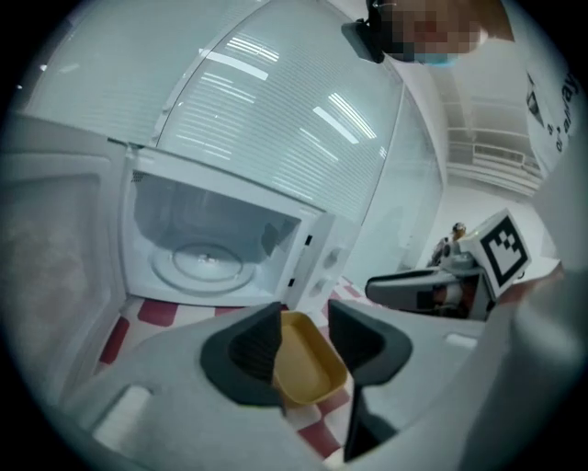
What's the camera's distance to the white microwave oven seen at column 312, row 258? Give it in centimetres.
27.6 cm
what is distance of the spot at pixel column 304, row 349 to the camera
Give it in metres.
0.225 m
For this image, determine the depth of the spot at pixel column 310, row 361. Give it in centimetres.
20.3 cm
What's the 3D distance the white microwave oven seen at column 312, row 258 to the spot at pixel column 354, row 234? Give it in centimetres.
11.2 cm
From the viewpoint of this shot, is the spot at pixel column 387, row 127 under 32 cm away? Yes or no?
No
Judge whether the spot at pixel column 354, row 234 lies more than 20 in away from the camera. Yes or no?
No
